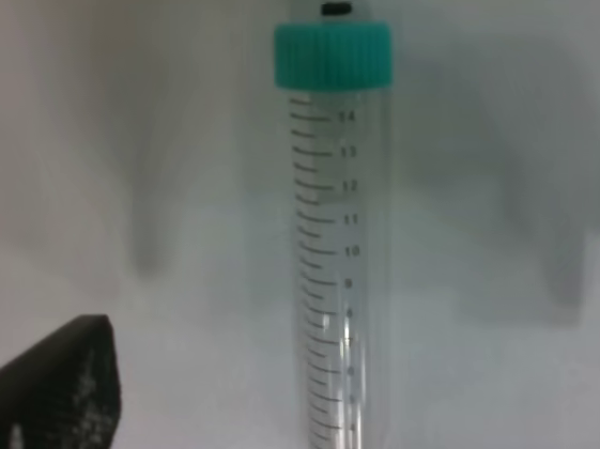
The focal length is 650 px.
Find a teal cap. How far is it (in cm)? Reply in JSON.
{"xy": [332, 58], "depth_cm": 11.1}
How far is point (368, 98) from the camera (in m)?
0.120
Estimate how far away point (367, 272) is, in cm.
13.1
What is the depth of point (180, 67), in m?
0.129
